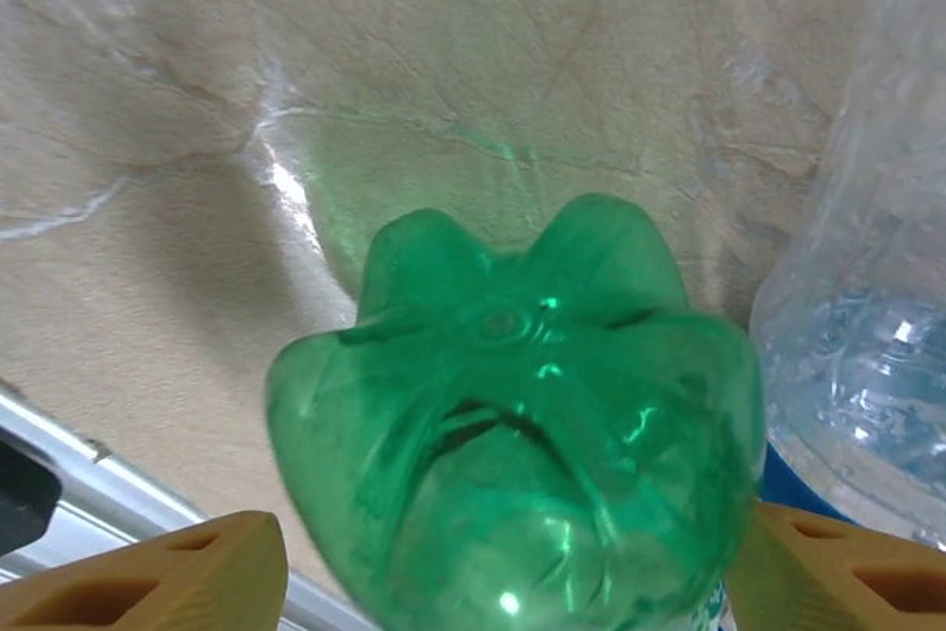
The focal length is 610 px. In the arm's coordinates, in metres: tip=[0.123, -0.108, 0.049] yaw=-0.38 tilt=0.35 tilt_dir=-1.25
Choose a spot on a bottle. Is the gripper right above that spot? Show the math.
Bottle: pixel (876, 330)
Going straight down, the gripper lands at: (456, 364)
Error right in the image ≈ 0.092 m
Error up in the image ≈ -0.003 m
Image right, in the arm's axes = (cos(yaw), sin(yaw)) = (cos(-0.38), sin(-0.38)) = (0.929, -0.371)
Image up, in the arm's axes = (-sin(yaw), cos(yaw)) = (0.371, 0.929)
Move = error right × image right + error up × image up = 0.092 × (0.929, -0.371) + (-0.003) × (0.371, 0.929) = (0.084, -0.037) m
New position = tip + move = (0.123, -0.108) + (0.084, -0.037) = (0.207, -0.145) m
Distance to move = √(0.084² + (-0.037)²) = 0.092 m
Lined up (within 0.02 m)? 0.092 ≥ 0.02, so no
